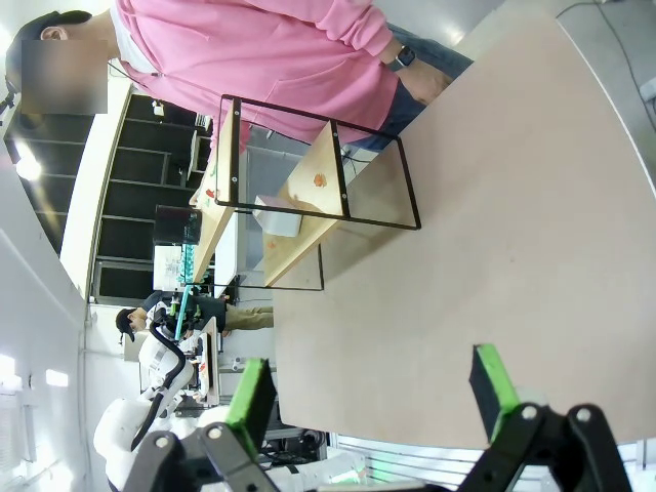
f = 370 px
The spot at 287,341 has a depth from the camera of 120 cm.
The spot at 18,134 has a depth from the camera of 352 cm.
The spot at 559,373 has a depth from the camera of 38 cm.
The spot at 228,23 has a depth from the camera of 54 cm.
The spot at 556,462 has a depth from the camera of 8 cm.
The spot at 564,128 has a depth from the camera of 38 cm.
